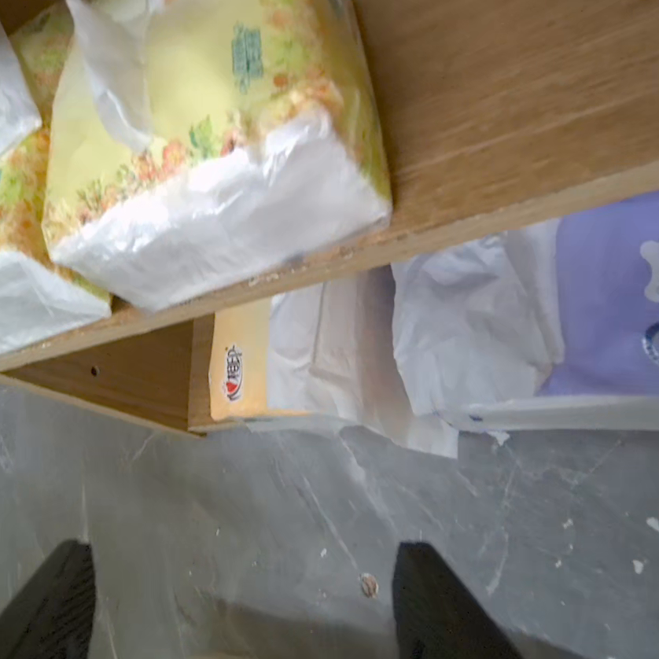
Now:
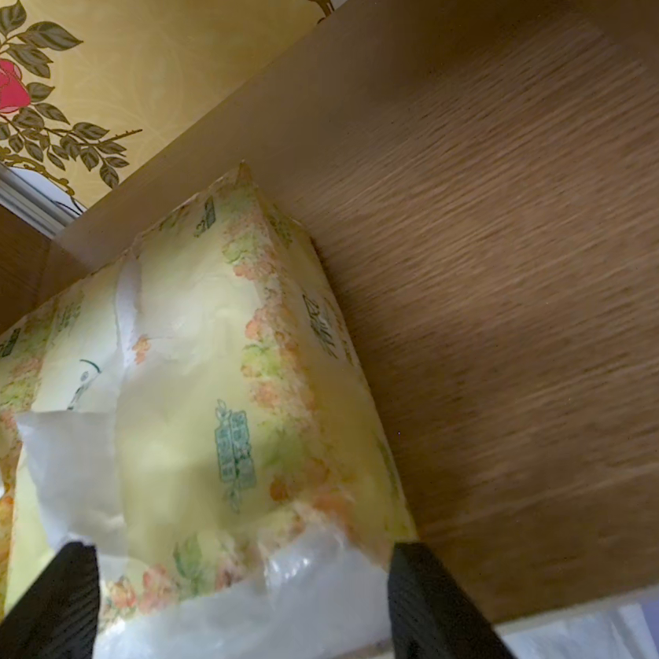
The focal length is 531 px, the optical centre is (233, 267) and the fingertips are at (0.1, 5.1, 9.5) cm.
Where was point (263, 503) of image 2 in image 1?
[267, 87]
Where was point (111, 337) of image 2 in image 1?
[139, 0]
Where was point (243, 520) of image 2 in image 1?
[249, 100]
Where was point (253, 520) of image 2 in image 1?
[257, 104]
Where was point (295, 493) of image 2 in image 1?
[293, 82]
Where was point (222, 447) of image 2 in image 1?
[237, 53]
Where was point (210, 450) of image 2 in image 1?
[226, 55]
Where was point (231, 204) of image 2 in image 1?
out of view
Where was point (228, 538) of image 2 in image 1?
[235, 112]
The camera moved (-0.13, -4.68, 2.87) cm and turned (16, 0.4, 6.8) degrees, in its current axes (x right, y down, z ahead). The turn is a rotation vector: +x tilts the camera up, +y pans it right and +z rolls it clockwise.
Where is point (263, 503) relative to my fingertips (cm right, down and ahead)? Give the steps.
In image 1: (267, 87)
Lens distortion: small, but non-square pixels can throw off triangulation
Estimated depth ≈ 10.3 cm
Right of the camera ≈ 0.6 cm
Down from the camera ≈ 4.3 cm
From the fingertips = (right, down, depth) - fingertips = (0.6, 4.3, 10.3) - (0.1, 5.1, 9.5) = (0.5, -0.8, 0.8) cm
Between the fingers? maybe
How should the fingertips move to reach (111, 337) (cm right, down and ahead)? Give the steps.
In image 1: (139, 0)
Lens distortion: small, but non-square pixels can throw off triangulation
Estimated depth ≈ 15.9 cm
Right of the camera = (x - centre x) · depth / focal length = (111 - 233) · 15.9 / 531 = -3.7 cm
Down from the camera = (y - centre y) · depth / focal length = (337 - 267) · 15.9 / 531 = 2.1 cm
From the fingertips = (right, down, depth) - fingertips = (-3.7, 2.1, 15.9) - (0.1, 5.1, 9.5) = (-3.8, -3.0, 6.4) cm
Between the fingers? no
